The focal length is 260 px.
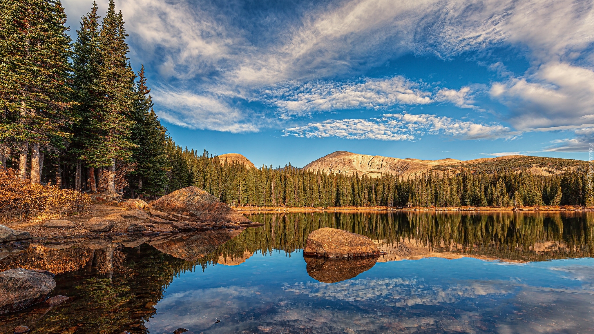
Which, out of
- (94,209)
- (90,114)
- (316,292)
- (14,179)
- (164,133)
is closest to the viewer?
(316,292)

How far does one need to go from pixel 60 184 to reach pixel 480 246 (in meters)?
53.4

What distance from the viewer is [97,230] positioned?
2497cm

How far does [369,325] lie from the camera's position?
842cm

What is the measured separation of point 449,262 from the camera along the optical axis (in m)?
18.0

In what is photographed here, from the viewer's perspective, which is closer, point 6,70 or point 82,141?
point 6,70

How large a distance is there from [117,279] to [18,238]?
14879mm

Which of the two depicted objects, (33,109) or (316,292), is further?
(33,109)

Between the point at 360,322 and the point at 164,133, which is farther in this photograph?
the point at 164,133

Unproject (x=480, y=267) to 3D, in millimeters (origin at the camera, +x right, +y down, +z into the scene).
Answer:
(11588, 6340, 16406)

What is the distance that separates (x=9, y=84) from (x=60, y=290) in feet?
85.5

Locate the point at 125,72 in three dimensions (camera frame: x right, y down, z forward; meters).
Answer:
(-26.41, -14.60, 39.84)

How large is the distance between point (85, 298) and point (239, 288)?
5882 millimetres

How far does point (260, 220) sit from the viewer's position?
55.6 metres

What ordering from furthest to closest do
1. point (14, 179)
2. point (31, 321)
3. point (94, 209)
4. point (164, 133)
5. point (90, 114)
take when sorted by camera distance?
point (164, 133)
point (90, 114)
point (94, 209)
point (14, 179)
point (31, 321)

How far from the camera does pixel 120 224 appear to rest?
2769 cm

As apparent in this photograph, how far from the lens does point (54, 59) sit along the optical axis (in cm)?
2873

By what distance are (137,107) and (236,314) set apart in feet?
160

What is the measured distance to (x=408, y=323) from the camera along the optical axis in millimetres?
8578

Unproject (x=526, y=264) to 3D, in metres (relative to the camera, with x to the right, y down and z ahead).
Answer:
(15.03, 6.42, 17.00)

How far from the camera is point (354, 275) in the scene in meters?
14.3

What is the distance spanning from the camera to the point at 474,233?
33094 mm

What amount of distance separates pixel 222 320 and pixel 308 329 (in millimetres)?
2909
